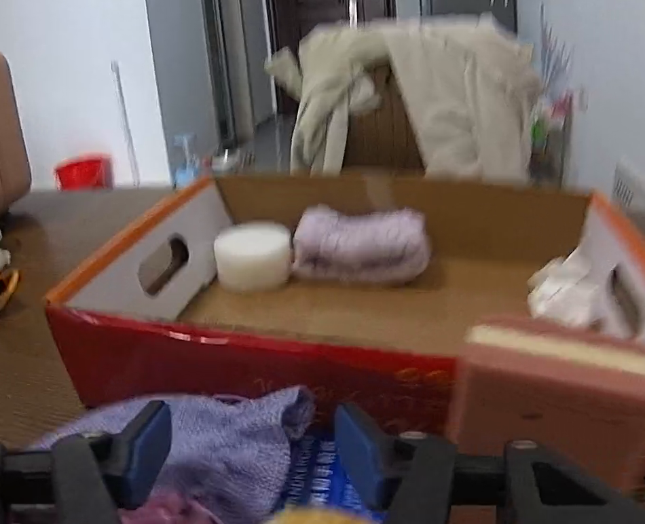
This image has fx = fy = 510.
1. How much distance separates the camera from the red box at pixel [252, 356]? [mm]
approx. 209 mm
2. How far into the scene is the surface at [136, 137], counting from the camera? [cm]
approx. 274.4 cm
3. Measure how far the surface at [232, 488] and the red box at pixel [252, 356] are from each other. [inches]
approx. 2.3 in
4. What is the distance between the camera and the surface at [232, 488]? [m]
approx. 0.169 m
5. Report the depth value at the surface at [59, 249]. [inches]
approx. 18.6 in
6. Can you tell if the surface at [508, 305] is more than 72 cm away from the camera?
nope
